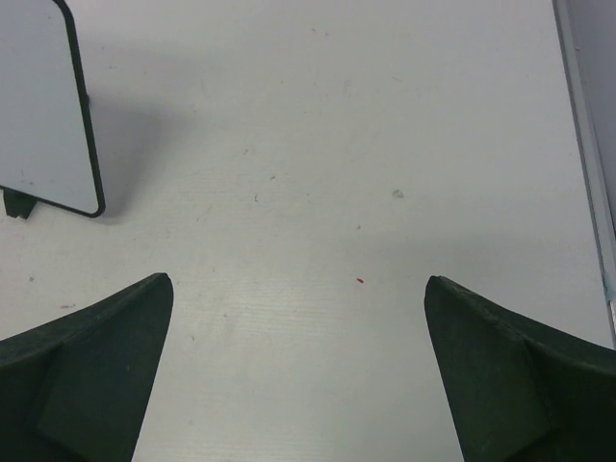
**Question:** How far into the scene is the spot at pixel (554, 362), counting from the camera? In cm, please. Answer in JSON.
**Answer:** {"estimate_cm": 7.3}

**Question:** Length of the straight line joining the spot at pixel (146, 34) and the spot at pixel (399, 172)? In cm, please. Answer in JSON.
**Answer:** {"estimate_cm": 36.8}

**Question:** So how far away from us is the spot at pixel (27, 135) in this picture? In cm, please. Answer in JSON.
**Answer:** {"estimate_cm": 40.4}

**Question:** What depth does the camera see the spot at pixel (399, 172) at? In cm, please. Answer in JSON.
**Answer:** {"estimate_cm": 42.9}

